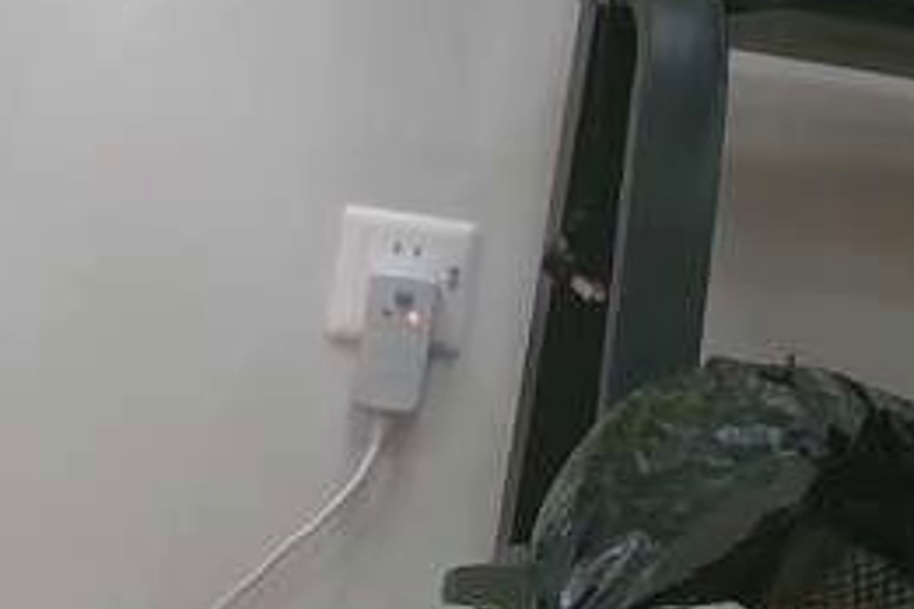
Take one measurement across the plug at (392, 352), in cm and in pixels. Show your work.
Physical size ≈ 8.3 cm
Opposite edges: (382, 410), (406, 279)
Size in the image = √((406 - 382)² + (410 - 279)²) = 133 px
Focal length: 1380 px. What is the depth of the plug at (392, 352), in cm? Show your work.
Depth = focal length × physical size / size in the image = 1380 × 8.3 / 133 = 86.1 cm
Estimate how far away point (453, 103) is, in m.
0.874
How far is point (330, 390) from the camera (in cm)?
89.0
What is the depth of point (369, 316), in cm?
85.4
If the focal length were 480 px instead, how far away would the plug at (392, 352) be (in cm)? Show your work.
Depth = focal length × physical size / size in the image = 480 × 8.3 / 133 = 30.0 cm
